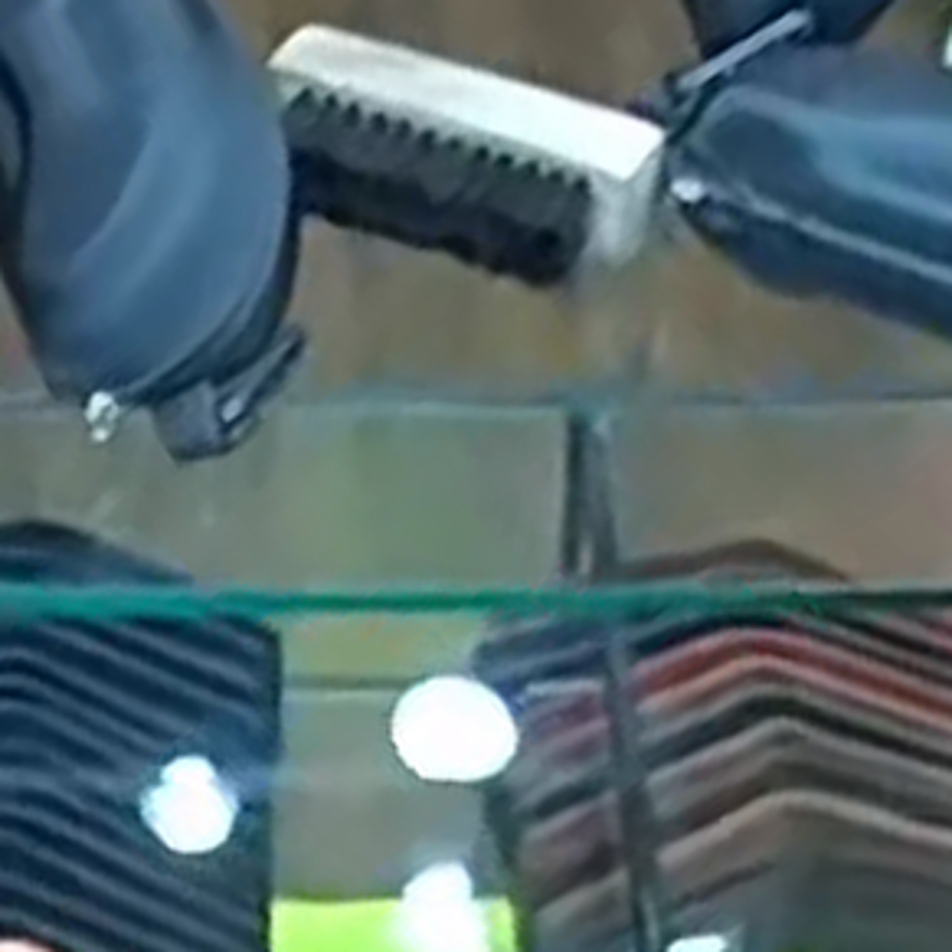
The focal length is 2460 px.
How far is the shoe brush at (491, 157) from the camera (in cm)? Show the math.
Edge pixels: (267, 69), (660, 187)
Actual size across the view ~ 10.0 cm
Apparent size = sqrt((660 - 267)**2 + (187 - 69)**2) = 410 px
Distance = focal length * actual size / apparent size = 2460 * 10.0 / 410 = 60.0 cm
